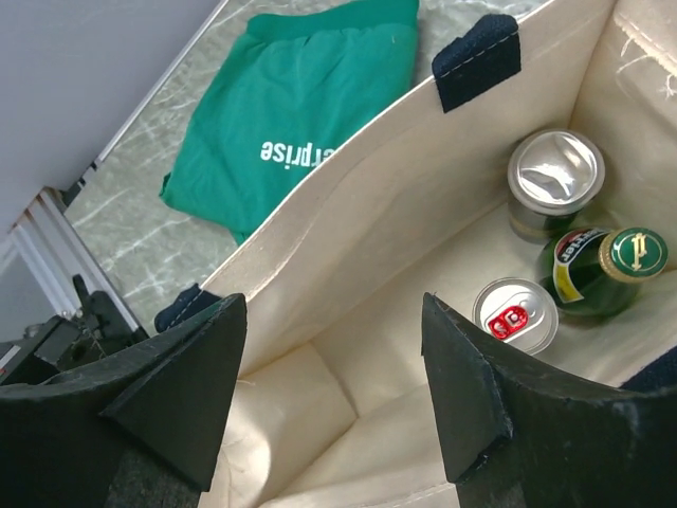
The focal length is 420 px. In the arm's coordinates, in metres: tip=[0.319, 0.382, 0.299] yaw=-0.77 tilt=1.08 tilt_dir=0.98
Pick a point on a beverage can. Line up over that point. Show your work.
Beverage can: at (513, 309)
Spot straight below the gripper: (435, 316)
Gap right in the picture ≈ 0.067 m
Gap up in the picture ≈ 0.001 m
Picture right, in the arm's axes = (cos(yaw), sin(yaw)) = (cos(-0.77), sin(-0.77)) = (0.718, -0.696)
Picture up, in the arm's axes = (-sin(yaw), cos(yaw)) = (0.696, 0.718)
Move = gap right · picture right + gap up · picture up = 0.067 · (0.718, -0.696) + 0.001 · (0.696, 0.718) = (0.049, -0.046) m
Goal = tip + move = (0.319, 0.382) + (0.049, -0.046) = (0.368, 0.336) m
Length of the move = √(0.049² + (-0.046)²) = 0.067 m
Lined up already (within 0.02 m)? 0.067 ≥ 0.02, so no
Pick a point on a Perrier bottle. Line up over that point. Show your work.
Perrier bottle: at (615, 269)
Spot straight below the gripper: (435, 316)
Gap right in the picture ≈ 0.114 m
Gap up in the picture ≈ 0.019 m
Picture right, in the arm's axes = (cos(yaw), sin(yaw)) = (cos(-0.77), sin(-0.77)) = (0.718, -0.696)
Picture up, in the arm's axes = (-sin(yaw), cos(yaw)) = (0.696, 0.718)
Move = gap right · picture right + gap up · picture up = 0.114 · (0.718, -0.696) + 0.019 · (0.696, 0.718) = (0.095, -0.066) m
Goal = tip + move = (0.319, 0.382) + (0.095, -0.066) = (0.414, 0.316) m
Length of the move = √(0.095² + (-0.066)²) = 0.116 m
Lined up already (within 0.02 m)? 0.116 ≥ 0.02, so no
